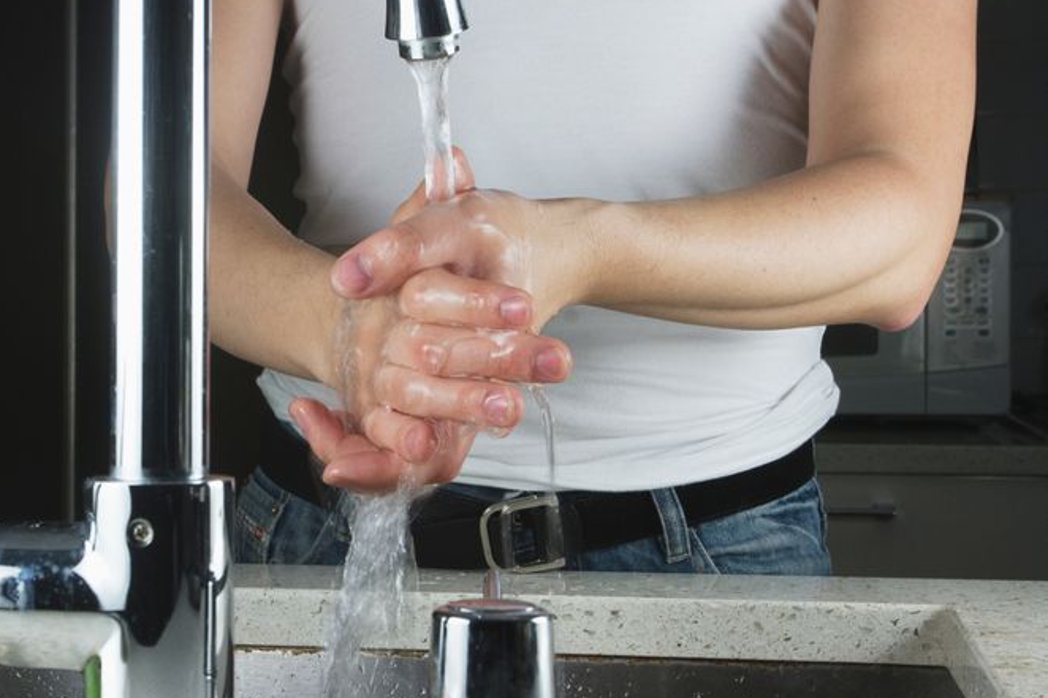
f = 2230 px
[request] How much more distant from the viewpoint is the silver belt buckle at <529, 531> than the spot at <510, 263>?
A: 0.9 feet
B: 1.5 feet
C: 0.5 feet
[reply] A
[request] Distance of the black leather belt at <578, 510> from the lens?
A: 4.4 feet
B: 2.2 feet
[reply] A
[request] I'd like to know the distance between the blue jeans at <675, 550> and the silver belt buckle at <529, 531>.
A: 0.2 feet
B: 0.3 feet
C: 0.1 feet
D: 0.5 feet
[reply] B
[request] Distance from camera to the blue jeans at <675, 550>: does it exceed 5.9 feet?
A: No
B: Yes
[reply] A
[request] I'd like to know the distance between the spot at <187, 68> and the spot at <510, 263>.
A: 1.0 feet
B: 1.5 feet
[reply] A
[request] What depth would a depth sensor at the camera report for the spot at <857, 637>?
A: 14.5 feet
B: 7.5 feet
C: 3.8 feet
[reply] C
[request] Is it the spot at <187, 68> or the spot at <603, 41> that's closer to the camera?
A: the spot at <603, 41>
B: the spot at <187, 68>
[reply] B
